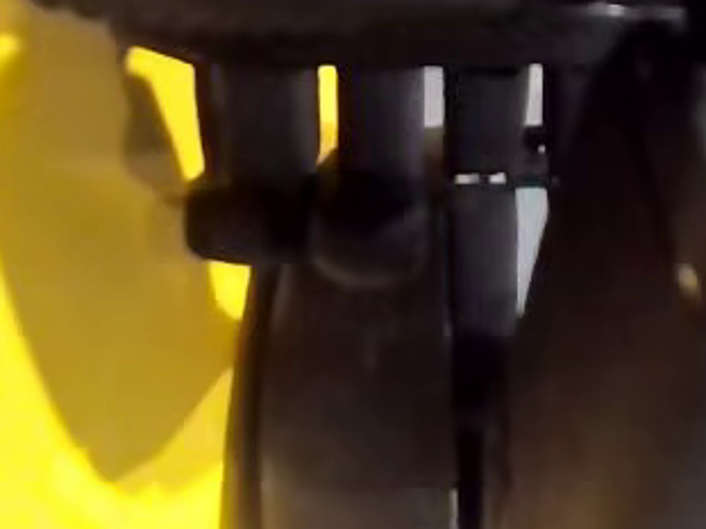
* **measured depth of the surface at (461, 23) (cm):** 5.5
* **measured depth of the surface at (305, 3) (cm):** 5.1
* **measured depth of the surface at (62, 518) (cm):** 10.0
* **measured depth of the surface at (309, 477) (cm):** 11.0
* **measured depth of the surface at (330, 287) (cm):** 10.4
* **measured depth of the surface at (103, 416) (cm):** 10.4
